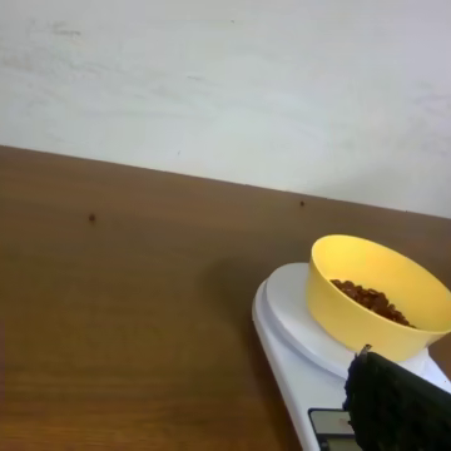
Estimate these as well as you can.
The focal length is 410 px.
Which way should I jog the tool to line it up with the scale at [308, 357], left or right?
To line up with the scale at [308, 357], the gripper must shift right.
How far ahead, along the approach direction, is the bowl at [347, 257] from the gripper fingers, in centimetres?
To be level with the bowl at [347, 257], the gripper must still advance 26.0 centimetres.
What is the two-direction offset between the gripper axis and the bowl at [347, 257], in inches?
Aligning the claw with the bowl at [347, 257] in the gripper's own frame takes 6.8 inches to the right and 4.8 inches down.
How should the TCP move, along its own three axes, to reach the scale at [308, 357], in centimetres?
The fingertips will meet the scale at [308, 357] after a gripper-frame move of 11.1 centimetres to the right, 15.6 centimetres down and 16.6 centimetres forward.
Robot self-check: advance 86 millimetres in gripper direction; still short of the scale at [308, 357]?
yes
